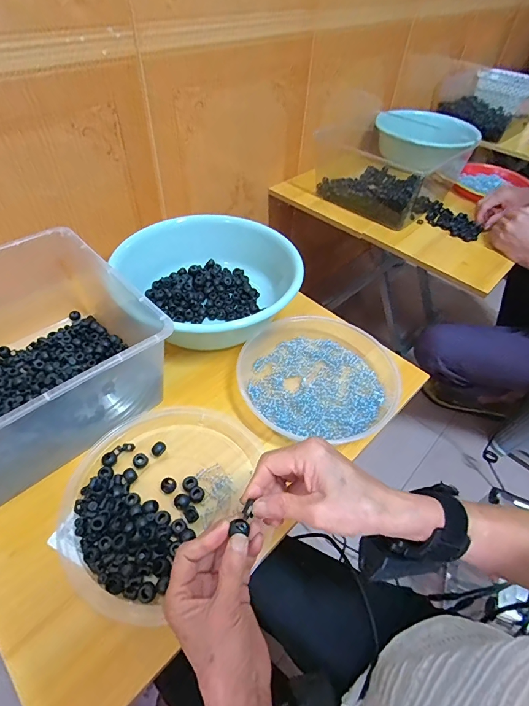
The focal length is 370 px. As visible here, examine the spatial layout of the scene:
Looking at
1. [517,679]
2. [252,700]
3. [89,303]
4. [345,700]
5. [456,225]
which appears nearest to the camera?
[517,679]

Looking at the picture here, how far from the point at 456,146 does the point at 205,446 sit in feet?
3.090

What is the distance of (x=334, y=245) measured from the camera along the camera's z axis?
1247mm

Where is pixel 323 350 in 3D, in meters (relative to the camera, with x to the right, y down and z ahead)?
(0.095, -0.003, 0.603)

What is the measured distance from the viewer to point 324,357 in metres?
0.592

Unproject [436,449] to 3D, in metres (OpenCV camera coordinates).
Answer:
(0.475, 0.265, 1.032)

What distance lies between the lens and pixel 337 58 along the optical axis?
1.005m

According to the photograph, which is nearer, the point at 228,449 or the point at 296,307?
the point at 228,449

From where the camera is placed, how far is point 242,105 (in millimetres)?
859

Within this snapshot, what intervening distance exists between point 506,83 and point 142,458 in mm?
1641

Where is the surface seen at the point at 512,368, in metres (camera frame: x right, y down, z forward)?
(0.506, 0.032, 0.763)

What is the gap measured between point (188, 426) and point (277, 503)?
23.6cm

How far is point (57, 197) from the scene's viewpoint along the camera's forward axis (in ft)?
2.065

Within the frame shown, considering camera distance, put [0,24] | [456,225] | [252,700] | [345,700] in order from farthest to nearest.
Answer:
1. [456,225]
2. [0,24]
3. [345,700]
4. [252,700]

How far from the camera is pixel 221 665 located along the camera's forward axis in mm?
253

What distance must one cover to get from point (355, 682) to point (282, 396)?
326mm

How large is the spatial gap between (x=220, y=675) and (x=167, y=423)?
29.4 cm

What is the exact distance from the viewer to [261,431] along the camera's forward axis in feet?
1.646

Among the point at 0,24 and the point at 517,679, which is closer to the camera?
the point at 517,679

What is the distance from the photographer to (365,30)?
0.937 metres

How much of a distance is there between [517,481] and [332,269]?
826mm

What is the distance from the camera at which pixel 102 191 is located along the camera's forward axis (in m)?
0.672
